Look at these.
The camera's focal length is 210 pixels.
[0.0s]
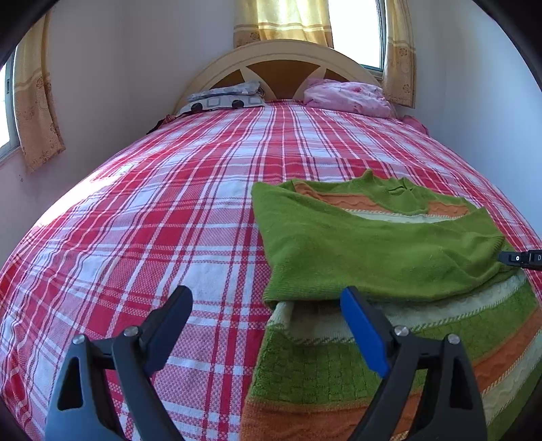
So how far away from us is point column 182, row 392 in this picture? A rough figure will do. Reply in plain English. In this image, the depth of point column 182, row 392 is roughly 9 cm.
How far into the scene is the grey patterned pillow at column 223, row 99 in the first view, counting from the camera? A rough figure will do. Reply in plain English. The camera's distance to the grey patterned pillow at column 223, row 99 in the first view comes out to 104 cm.
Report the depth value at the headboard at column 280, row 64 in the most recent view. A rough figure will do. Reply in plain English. The headboard at column 280, row 64 in the most recent view is at a depth of 108 cm.
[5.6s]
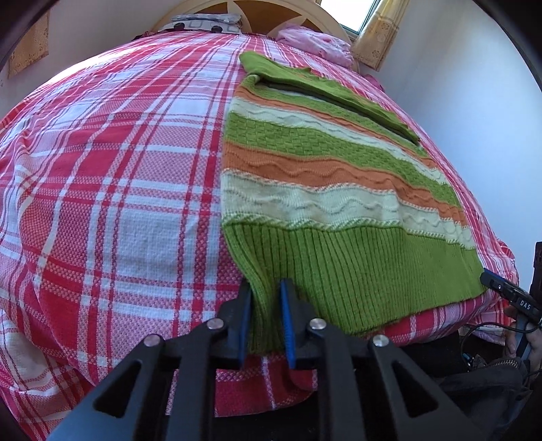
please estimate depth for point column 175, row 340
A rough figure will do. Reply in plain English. The range from the camera to point column 175, row 340 is 7 cm.
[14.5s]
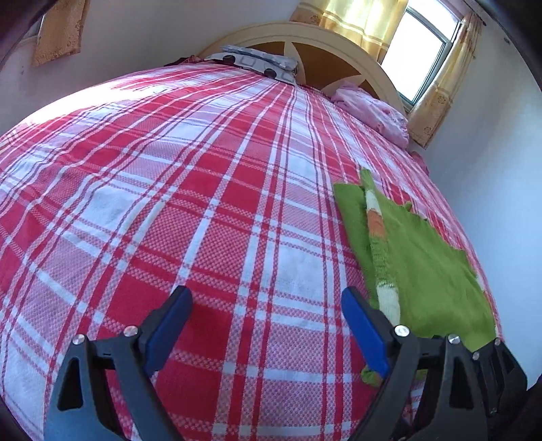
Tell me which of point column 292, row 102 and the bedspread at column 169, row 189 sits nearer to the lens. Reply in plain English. From the camera's viewpoint, the closer of point column 292, row 102 and the bedspread at column 169, row 189 is the bedspread at column 169, row 189.
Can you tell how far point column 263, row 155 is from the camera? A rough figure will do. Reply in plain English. From where the picture was taken, point column 263, row 155 is about 23 cm away.
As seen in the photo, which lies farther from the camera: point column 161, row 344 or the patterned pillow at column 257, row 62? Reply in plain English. Comparing point column 161, row 344 with the patterned pillow at column 257, row 62, the object at greater depth is the patterned pillow at column 257, row 62.
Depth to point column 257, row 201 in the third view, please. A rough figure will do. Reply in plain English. Along the camera's viewing axis, point column 257, row 201 in the third view is 18 cm out.
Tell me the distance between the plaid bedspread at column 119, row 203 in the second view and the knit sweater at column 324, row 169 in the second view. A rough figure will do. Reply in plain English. Straight-line distance, the plaid bedspread at column 119, row 203 in the second view to the knit sweater at column 324, row 169 in the second view: 15 cm.
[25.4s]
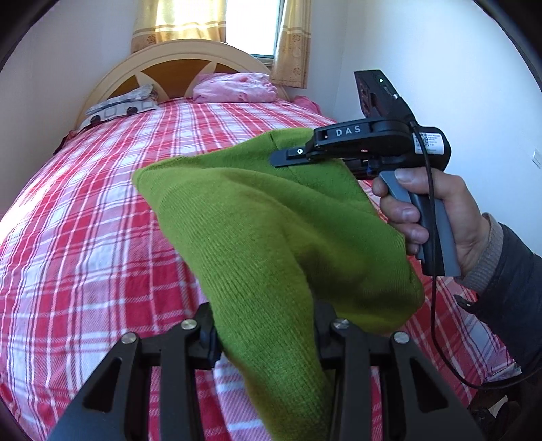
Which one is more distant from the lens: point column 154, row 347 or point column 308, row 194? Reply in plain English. In this photo, of point column 154, row 347 and point column 308, row 194, the more distant one is point column 308, row 194.
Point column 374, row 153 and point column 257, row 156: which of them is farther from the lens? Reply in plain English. Of point column 374, row 153 and point column 257, row 156, the more distant from the viewpoint is point column 257, row 156.
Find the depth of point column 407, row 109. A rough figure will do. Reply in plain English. The camera is separated from point column 407, row 109 by 13 cm.
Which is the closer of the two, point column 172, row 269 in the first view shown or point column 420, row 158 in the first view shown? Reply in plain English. Looking at point column 172, row 269 in the first view shown and point column 420, row 158 in the first view shown, what sits nearer the lens is point column 172, row 269 in the first view shown.
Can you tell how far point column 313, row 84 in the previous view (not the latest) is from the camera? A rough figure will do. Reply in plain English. Point column 313, row 84 in the previous view (not the latest) sits 114 cm from the camera.
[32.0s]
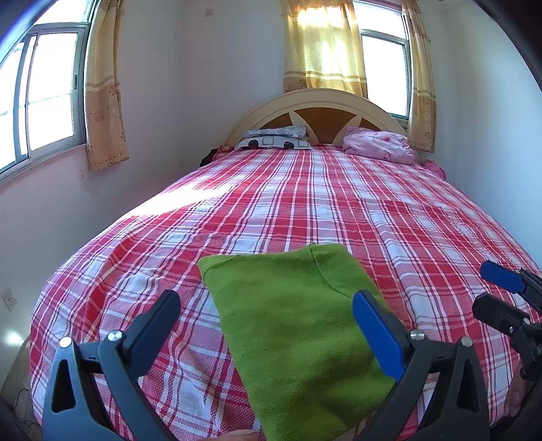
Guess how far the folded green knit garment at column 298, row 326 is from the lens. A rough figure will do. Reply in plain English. The camera's distance to the folded green knit garment at column 298, row 326 comes out to 19 cm.
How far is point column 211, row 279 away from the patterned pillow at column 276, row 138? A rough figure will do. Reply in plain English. The estimated distance from the patterned pillow at column 276, row 138 to point column 211, row 279 is 152 cm.
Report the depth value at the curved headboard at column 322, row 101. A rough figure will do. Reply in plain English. The curved headboard at column 322, row 101 is at a depth of 156 cm.
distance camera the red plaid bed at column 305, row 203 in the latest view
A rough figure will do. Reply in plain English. The red plaid bed at column 305, row 203 in the latest view is at a depth of 53 cm.
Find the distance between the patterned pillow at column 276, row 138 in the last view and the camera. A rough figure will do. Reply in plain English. From where the picture was taken, the patterned pillow at column 276, row 138 in the last view is about 155 cm away.
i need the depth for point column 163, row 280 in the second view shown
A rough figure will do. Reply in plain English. The camera is separated from point column 163, row 280 in the second view shown by 10 cm.
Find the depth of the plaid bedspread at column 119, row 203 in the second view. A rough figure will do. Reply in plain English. The camera's distance to the plaid bedspread at column 119, row 203 in the second view comes out to 10 cm.
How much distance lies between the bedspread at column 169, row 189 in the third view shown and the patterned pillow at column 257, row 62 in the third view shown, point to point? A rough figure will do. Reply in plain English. The estimated distance from the patterned pillow at column 257, row 62 in the third view shown to the bedspread at column 169, row 189 in the third view shown is 115 cm.
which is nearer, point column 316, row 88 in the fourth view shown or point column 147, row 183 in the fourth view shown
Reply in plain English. Of point column 147, row 183 in the fourth view shown and point column 316, row 88 in the fourth view shown, the one nearer the lens is point column 147, row 183 in the fourth view shown.
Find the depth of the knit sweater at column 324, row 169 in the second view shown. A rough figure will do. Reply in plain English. The knit sweater at column 324, row 169 in the second view shown sits 15 cm from the camera.
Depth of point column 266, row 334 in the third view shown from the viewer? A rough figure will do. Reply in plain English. The depth of point column 266, row 334 in the third view shown is 11 cm.
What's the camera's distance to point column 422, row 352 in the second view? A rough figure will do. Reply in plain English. From the look of it, point column 422, row 352 in the second view is 12 cm from the camera.
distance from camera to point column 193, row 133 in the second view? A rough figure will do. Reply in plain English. Seen from the camera, point column 193, row 133 in the second view lies at a depth of 14 cm.
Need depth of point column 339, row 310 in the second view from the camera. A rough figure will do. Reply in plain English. In camera coordinates, point column 339, row 310 in the second view has a depth of 10 cm.
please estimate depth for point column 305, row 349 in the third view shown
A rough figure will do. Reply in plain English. Along the camera's viewing axis, point column 305, row 349 in the third view shown is 11 cm out.
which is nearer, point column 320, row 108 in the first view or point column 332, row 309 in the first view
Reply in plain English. For point column 320, row 108 in the first view versus point column 332, row 309 in the first view, closer to the camera is point column 332, row 309 in the first view.
